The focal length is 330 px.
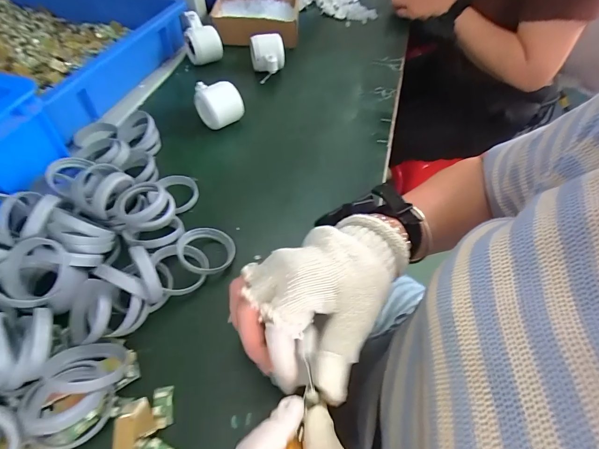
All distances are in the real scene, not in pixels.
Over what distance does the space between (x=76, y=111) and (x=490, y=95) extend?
33.24 inches

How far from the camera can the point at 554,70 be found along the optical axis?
0.662m

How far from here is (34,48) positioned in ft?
1.987

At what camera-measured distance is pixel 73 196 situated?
0.379m

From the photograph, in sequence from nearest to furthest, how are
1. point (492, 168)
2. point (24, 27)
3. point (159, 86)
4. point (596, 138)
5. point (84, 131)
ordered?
point (596, 138)
point (492, 168)
point (84, 131)
point (159, 86)
point (24, 27)

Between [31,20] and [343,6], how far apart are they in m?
0.684

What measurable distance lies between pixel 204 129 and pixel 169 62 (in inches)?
8.85

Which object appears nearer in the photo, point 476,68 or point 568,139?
point 568,139

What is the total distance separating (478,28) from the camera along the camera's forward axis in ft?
2.267

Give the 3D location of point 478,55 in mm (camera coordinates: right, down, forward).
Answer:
(391, -370, 724)

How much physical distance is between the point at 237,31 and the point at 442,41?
17.45 inches

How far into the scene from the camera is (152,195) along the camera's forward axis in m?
0.427

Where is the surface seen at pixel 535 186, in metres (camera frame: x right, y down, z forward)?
(0.183, -0.029, 0.255)

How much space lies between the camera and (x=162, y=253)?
0.360 meters

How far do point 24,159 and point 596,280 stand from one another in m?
0.527

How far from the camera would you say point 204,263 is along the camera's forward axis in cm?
37.3

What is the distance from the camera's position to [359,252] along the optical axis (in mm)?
242

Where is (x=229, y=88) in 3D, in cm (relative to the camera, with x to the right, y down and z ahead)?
(-10.3, -19.9, 49.2)

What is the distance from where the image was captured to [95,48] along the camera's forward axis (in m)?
0.626

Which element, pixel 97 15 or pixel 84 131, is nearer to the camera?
pixel 84 131

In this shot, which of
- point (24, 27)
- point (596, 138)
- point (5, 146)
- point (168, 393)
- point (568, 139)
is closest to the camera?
point (596, 138)

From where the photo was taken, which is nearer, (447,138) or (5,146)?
(5,146)

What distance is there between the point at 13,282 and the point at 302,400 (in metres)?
0.296
